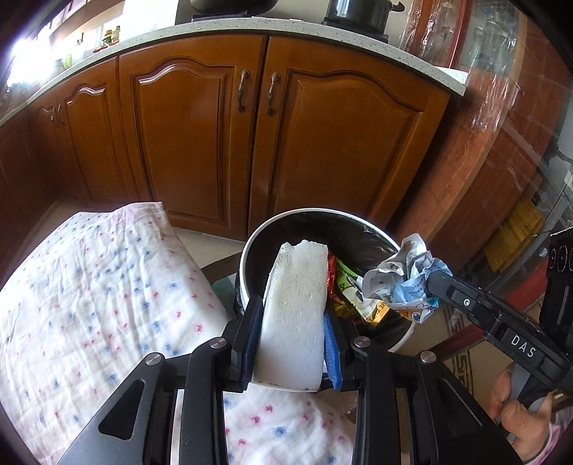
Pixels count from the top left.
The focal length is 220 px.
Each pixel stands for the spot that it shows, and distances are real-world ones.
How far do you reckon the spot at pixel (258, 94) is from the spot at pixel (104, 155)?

Just about 26.3in.

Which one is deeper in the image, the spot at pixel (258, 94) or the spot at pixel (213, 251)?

The spot at pixel (213, 251), by depth.

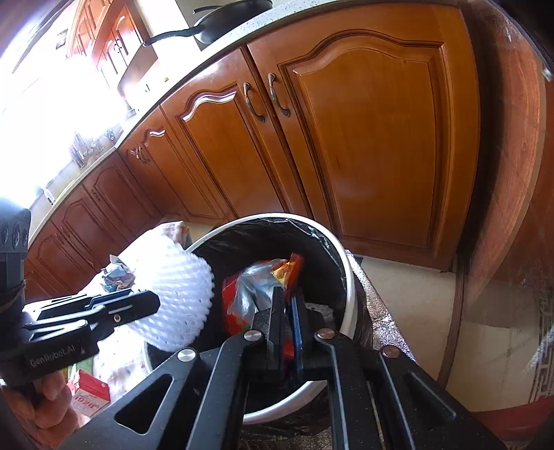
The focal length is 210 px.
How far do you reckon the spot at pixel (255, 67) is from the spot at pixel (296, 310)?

Just about 20.0in.

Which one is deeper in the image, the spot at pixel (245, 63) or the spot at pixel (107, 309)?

The spot at pixel (245, 63), by depth.

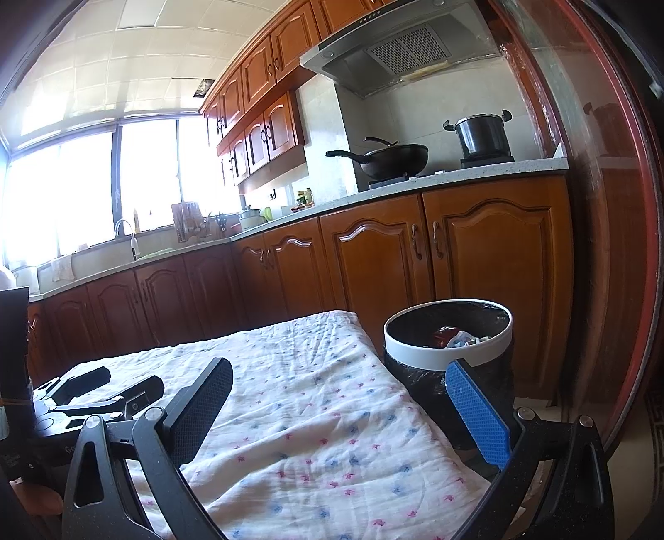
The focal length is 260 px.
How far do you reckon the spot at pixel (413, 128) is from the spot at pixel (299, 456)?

Just about 57.5in.

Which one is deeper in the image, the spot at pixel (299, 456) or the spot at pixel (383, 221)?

The spot at pixel (383, 221), by depth.

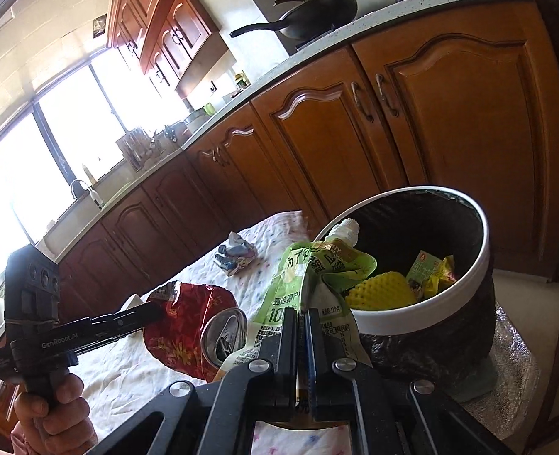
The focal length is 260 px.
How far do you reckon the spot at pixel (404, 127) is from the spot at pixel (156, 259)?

Just about 59.7in.

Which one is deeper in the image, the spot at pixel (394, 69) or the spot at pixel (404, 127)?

The spot at pixel (404, 127), by depth.

